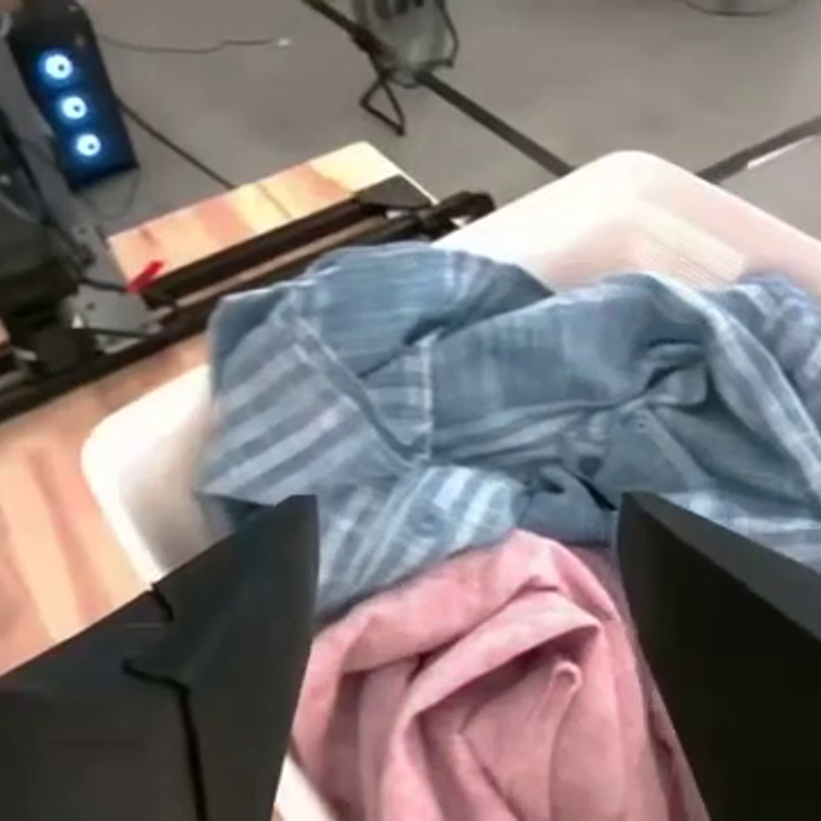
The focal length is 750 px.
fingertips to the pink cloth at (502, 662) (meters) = 0.244
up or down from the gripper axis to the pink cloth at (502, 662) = down
